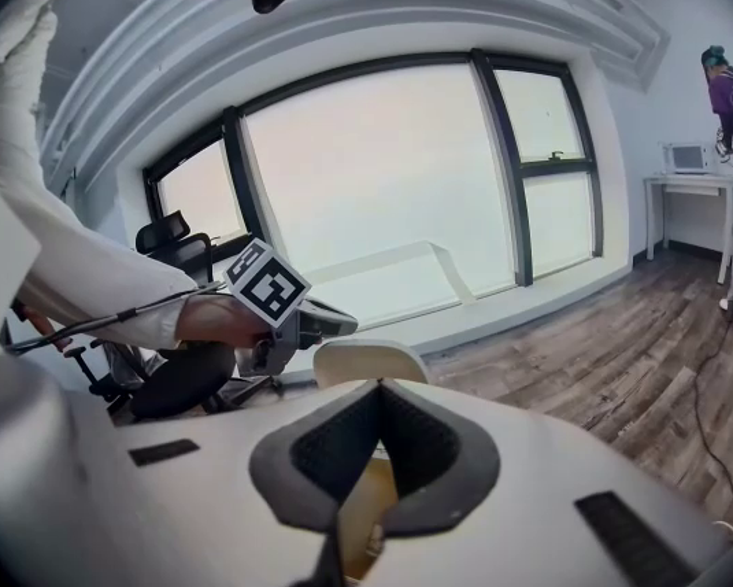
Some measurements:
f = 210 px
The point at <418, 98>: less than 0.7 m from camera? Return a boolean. False
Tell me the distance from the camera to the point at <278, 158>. 1.145 m.
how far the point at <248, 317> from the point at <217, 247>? 1.447 m.
